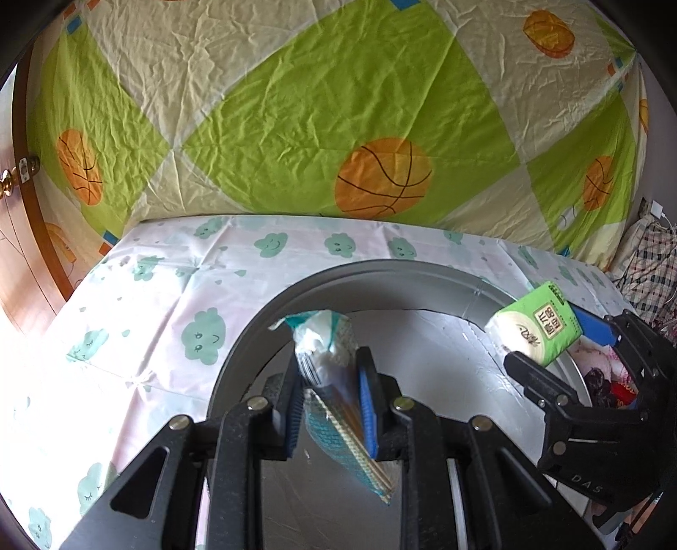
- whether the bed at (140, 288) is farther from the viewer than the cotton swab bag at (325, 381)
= yes
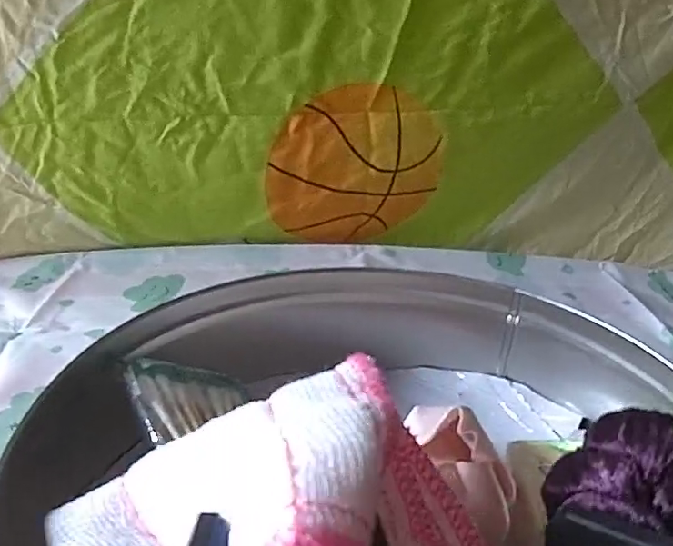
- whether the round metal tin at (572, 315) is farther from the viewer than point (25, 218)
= no
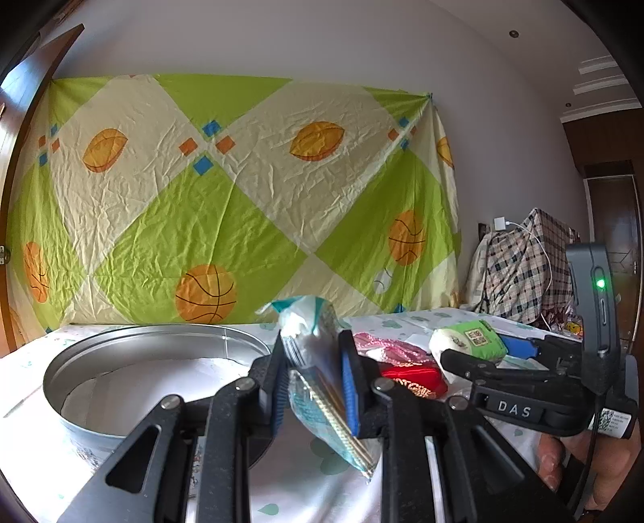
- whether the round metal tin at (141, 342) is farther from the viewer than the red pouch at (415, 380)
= yes
